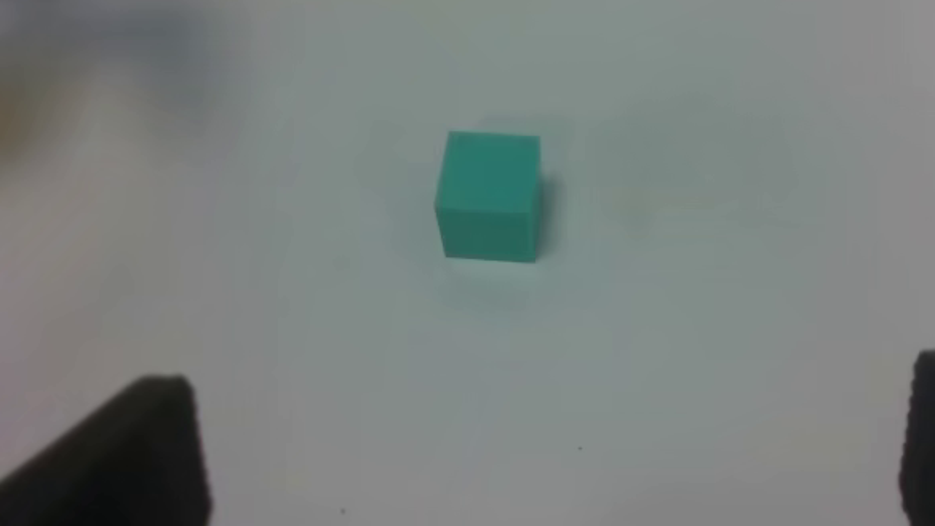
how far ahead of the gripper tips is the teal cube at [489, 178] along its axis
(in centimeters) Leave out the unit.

24.8

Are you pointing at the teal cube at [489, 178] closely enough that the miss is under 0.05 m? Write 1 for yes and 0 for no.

0

